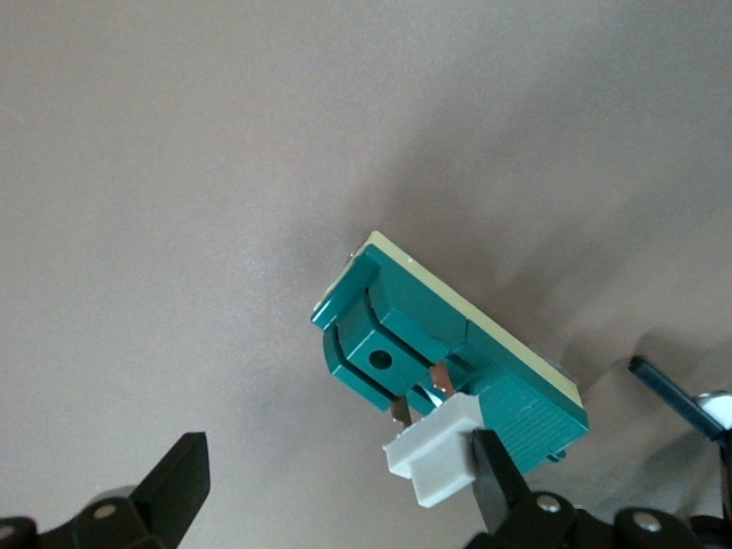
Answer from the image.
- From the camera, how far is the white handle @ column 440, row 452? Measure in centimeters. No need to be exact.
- 15cm
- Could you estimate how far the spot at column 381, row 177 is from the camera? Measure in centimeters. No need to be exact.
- 19cm
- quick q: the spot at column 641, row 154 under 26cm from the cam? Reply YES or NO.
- YES
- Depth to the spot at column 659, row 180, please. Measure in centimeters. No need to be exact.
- 17cm
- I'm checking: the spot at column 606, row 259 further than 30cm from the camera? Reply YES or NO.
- NO
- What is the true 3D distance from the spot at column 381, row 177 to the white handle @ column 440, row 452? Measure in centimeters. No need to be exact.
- 11cm
